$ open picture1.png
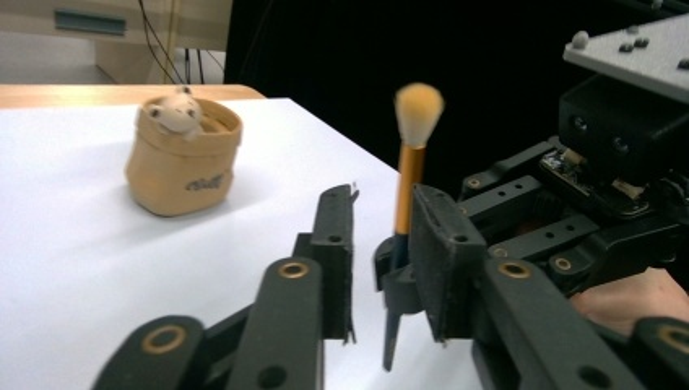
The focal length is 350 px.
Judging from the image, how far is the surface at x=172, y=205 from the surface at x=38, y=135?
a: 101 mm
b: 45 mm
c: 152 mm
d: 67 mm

c

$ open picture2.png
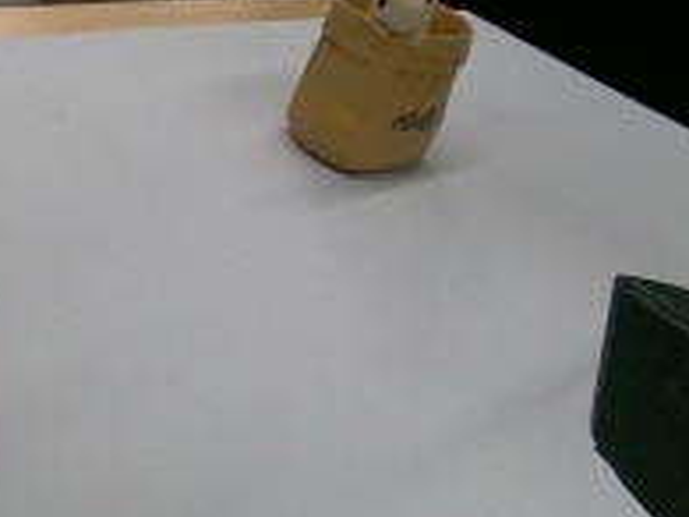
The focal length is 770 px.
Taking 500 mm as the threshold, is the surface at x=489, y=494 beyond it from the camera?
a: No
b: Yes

a

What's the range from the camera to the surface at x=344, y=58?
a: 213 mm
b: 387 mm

b

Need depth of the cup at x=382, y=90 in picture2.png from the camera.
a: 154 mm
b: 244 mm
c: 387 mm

c

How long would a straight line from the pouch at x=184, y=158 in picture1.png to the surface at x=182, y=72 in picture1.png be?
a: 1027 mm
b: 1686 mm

b

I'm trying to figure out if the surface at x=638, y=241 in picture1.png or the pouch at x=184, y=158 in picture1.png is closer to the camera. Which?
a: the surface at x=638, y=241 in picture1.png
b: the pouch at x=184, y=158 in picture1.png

a

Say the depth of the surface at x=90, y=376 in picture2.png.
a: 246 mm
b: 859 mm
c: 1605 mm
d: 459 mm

a

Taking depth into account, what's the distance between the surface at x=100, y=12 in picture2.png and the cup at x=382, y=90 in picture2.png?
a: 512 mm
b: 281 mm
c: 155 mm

b

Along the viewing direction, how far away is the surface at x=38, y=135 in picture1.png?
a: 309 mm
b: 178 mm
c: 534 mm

a

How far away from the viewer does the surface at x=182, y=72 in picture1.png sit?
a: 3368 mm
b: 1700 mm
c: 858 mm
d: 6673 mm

b

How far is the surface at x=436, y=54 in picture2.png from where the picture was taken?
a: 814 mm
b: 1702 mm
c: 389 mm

c

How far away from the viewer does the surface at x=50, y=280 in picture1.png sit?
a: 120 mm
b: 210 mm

b

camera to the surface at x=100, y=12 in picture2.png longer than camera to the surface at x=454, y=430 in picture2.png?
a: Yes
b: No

a

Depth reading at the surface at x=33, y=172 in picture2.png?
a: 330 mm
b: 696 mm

a

